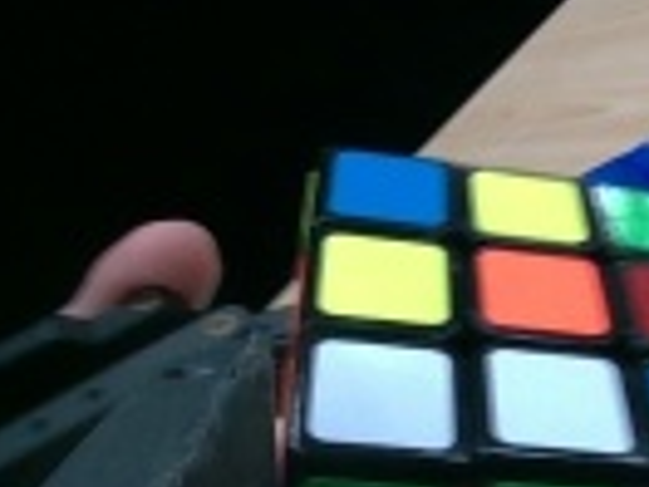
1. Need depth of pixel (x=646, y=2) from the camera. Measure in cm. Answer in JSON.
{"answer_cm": 55.7}
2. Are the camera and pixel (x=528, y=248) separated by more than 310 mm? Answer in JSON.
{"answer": false}
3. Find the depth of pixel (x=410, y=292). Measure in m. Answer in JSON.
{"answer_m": 0.124}
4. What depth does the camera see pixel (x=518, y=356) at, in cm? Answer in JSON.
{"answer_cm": 11.5}
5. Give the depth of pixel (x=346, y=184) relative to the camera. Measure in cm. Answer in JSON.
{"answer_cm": 14.0}
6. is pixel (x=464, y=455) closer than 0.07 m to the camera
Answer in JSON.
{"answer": false}
